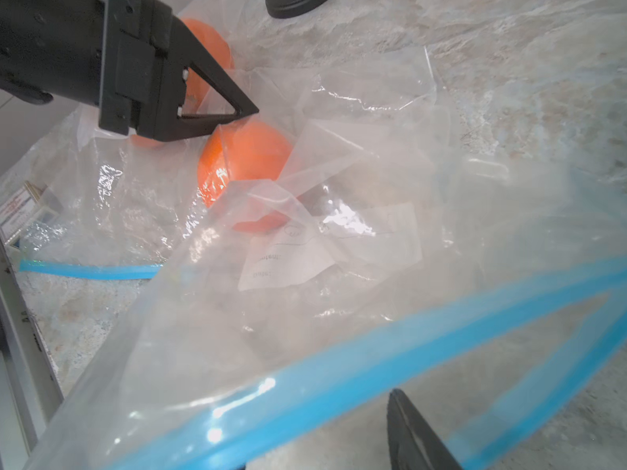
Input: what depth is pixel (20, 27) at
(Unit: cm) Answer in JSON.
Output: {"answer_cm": 14.3}
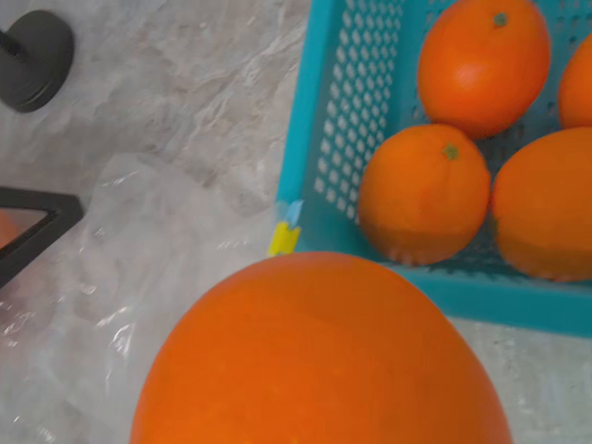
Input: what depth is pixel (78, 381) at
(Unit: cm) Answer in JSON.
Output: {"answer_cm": 36.0}
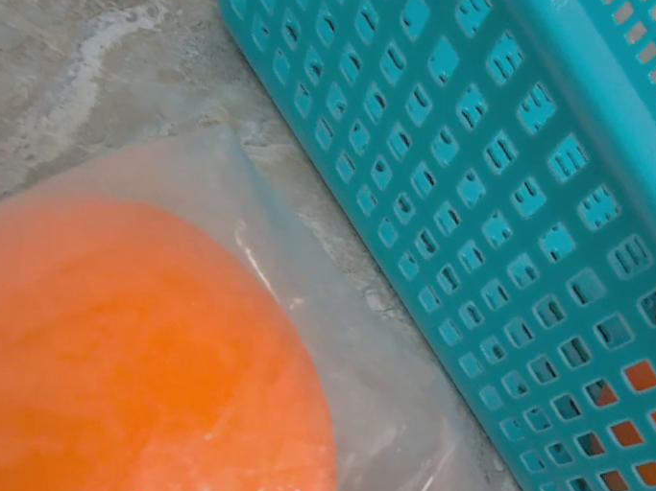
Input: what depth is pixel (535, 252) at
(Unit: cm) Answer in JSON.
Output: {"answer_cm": 13.5}
